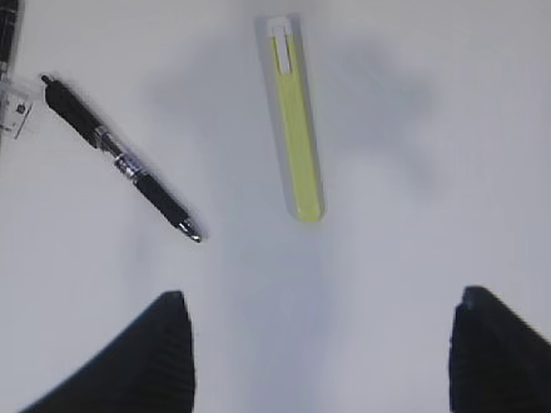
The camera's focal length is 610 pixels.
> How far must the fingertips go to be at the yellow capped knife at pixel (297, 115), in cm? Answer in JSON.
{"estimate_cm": 26.2}
